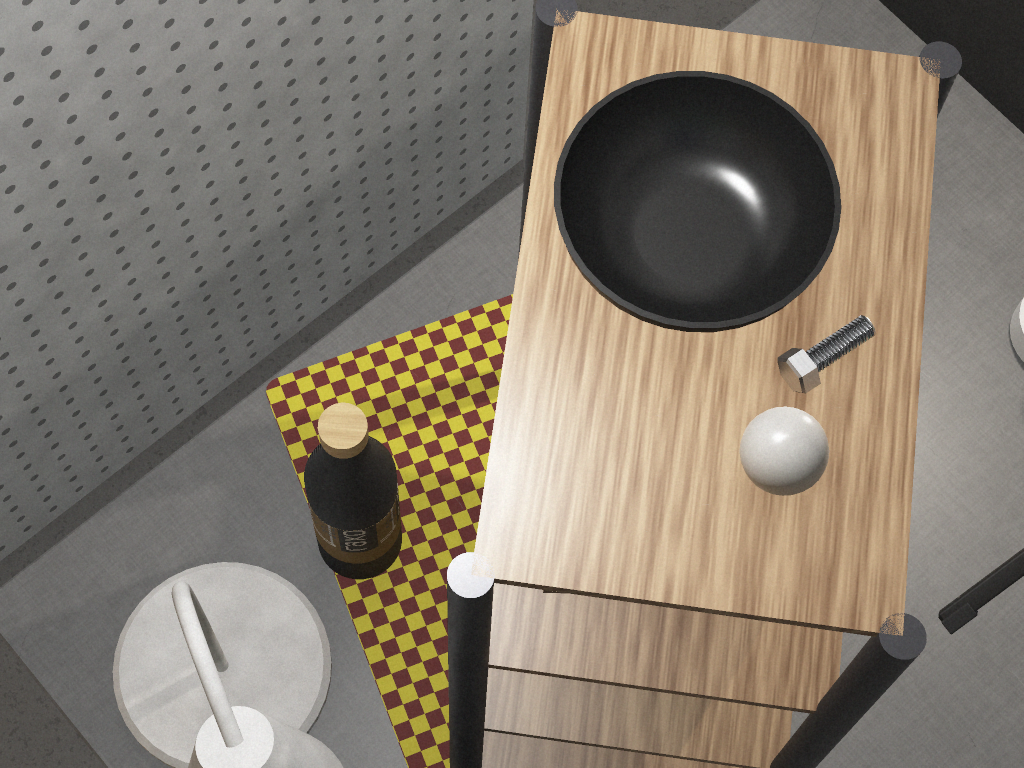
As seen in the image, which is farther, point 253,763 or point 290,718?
point 290,718

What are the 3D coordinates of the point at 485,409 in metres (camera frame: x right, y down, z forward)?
(-0.019, 0.019, 1.433)

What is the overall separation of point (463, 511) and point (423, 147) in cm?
92.3

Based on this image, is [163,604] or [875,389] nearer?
[875,389]

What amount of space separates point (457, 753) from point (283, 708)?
0.564 feet

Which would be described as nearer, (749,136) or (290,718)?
(749,136)

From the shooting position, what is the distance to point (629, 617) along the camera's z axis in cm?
103.5

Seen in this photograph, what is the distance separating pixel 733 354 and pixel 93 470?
149.1cm

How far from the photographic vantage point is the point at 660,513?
0.885m

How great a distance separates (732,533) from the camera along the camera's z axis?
0.883 metres

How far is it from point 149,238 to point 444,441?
2.072 ft

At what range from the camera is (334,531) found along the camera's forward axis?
4.213 ft

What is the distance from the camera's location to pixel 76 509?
2312 millimetres

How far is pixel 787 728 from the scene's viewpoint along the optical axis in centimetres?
118.0

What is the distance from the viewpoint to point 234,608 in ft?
4.445

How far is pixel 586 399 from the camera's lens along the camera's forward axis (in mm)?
905

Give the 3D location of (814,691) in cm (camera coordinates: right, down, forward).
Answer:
(15.8, 16.1, 102.3)
